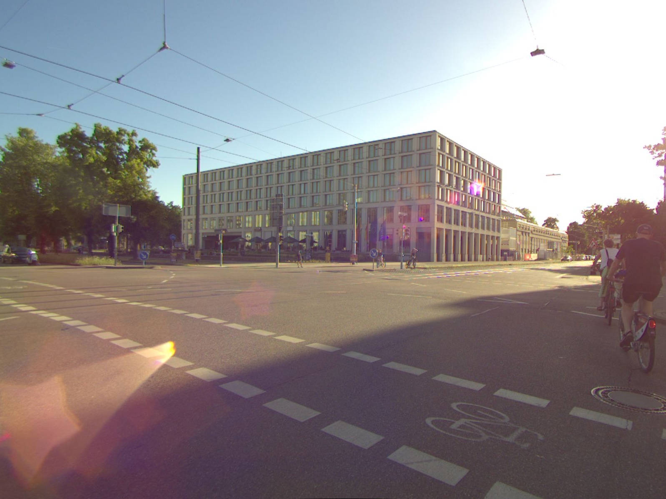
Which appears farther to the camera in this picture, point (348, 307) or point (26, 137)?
point (26, 137)

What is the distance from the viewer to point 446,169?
7760cm

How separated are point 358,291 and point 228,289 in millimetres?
4110

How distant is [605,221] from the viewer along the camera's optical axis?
53.9m

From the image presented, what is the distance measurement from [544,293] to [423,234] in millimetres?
66284

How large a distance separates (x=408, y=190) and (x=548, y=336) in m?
71.7

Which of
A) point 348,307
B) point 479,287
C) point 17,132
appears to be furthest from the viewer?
point 17,132

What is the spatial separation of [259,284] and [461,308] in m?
8.03

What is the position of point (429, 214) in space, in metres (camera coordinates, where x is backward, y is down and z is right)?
(-73.68, -6.13, 17.59)

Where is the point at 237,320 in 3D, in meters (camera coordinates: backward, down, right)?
(-7.60, 1.26, -1.73)

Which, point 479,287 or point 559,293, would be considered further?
point 479,287

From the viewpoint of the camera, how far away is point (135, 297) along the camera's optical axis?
1085cm

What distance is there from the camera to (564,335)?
6937 millimetres

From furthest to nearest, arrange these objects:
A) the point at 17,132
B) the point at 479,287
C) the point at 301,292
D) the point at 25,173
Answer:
the point at 17,132 > the point at 25,173 > the point at 479,287 > the point at 301,292

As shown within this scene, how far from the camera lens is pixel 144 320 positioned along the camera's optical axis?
7415mm

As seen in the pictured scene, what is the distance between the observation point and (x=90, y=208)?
4862 centimetres

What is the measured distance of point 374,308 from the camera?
371 inches

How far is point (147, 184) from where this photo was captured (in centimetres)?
4784

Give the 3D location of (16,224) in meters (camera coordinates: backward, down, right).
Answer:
(-75.13, -4.20, -55.96)

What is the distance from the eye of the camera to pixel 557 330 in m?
7.22

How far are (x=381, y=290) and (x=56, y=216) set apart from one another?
6912 centimetres

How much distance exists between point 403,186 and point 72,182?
52368mm

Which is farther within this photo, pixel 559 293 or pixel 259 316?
pixel 559 293
